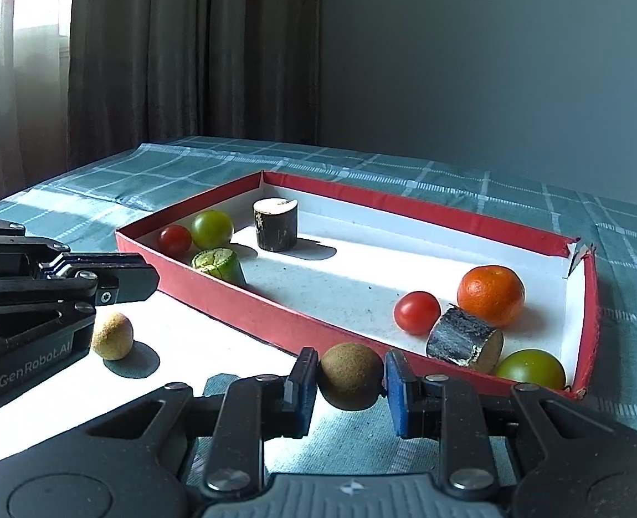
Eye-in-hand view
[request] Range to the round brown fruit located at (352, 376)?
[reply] 127 millimeters
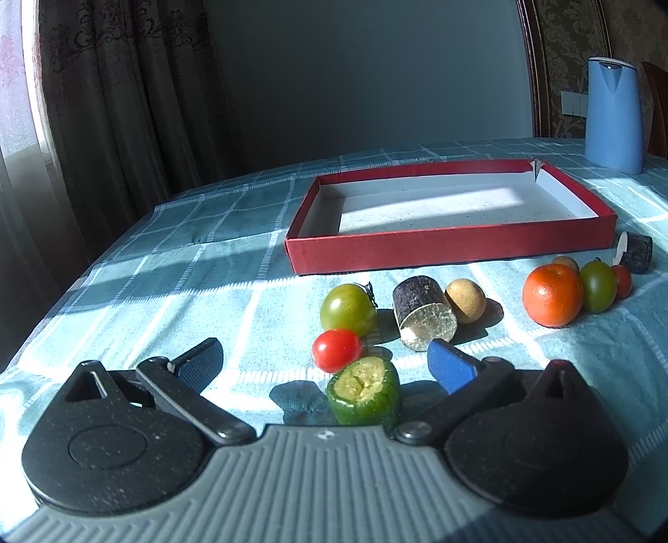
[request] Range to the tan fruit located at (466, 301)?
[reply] 174 millimeters
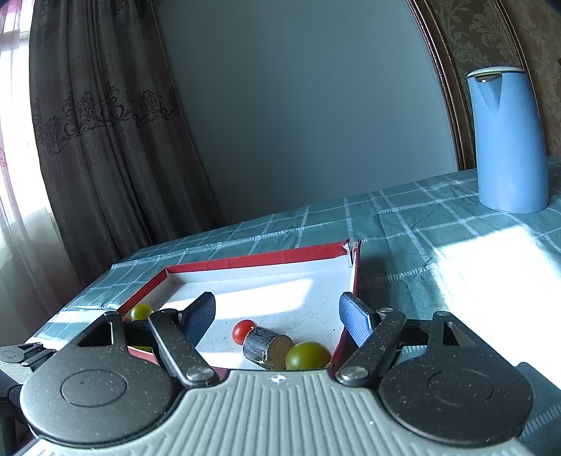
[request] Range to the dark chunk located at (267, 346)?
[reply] 194 millimeters
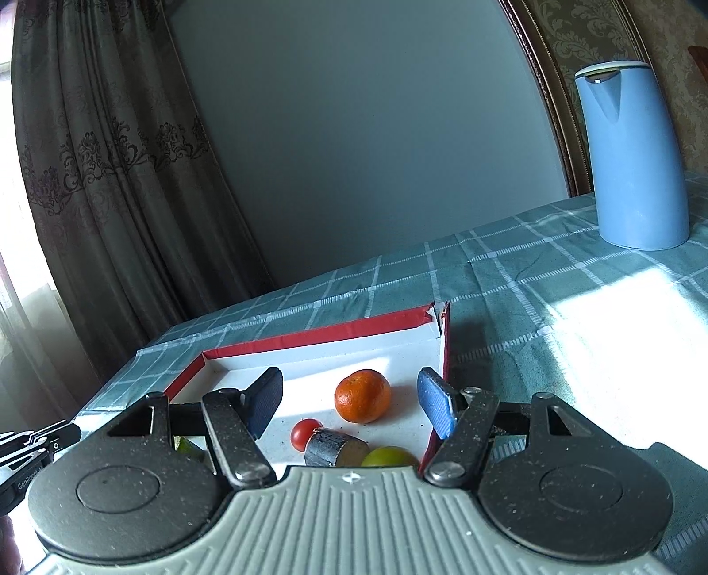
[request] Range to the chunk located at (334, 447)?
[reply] 188 millimeters
